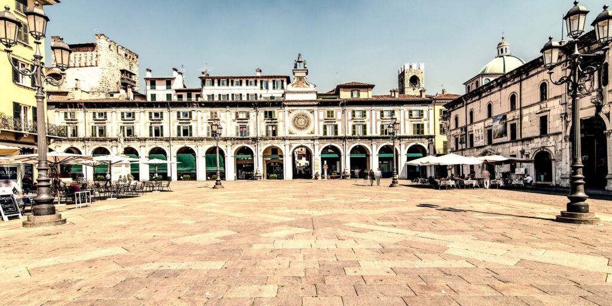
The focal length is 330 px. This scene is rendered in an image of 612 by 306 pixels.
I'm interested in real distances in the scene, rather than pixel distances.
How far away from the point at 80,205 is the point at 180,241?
9.61 meters

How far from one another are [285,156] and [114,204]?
31991 mm

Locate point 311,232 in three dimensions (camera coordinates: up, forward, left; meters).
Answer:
(-1.88, 7.66, -0.12)

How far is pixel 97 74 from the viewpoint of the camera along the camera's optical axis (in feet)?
177

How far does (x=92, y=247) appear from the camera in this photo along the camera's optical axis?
21.2ft

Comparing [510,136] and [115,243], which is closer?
[115,243]

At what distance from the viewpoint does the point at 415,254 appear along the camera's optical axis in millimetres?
5723

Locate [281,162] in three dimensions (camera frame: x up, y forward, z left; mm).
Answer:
(-1480, 48812, 3722)

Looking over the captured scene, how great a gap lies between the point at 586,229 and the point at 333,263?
22.1ft

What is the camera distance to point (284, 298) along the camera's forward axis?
12.8 ft

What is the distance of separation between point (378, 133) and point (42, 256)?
144 feet

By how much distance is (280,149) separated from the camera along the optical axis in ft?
159

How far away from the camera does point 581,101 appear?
2150 cm

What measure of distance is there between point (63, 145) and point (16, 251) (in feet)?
153

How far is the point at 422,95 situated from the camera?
4997cm

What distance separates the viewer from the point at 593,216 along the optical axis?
335 inches

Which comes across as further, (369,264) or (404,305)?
(369,264)

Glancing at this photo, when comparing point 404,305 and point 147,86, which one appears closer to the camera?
point 404,305

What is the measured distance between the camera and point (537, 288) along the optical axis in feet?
13.6

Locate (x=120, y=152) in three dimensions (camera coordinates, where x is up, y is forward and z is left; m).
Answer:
(0.03, 27.78, 15.85)

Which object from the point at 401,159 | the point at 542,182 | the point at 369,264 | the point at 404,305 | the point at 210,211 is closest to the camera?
the point at 404,305

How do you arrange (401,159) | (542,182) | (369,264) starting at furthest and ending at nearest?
1. (401,159)
2. (542,182)
3. (369,264)

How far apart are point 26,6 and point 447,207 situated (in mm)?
27275
